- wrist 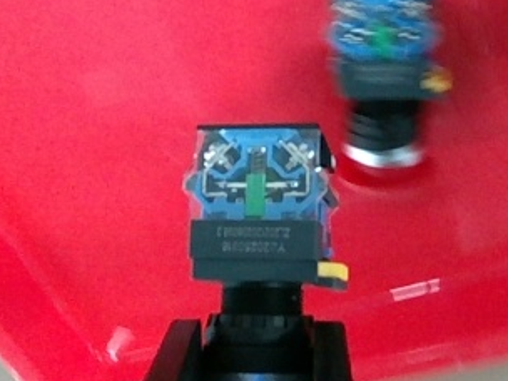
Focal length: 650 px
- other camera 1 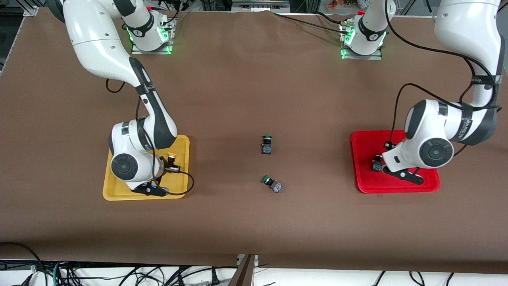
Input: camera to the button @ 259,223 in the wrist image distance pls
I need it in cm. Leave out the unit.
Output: 15
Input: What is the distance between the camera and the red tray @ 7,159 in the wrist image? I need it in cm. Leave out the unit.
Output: 31
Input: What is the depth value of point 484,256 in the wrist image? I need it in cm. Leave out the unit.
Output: 30
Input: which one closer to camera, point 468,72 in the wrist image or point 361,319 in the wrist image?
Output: point 468,72 in the wrist image
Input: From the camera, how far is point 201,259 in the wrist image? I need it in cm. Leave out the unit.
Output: 16
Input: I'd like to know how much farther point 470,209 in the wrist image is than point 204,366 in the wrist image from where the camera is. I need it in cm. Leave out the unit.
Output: 13
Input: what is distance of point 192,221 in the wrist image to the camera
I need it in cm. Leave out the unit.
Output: 16
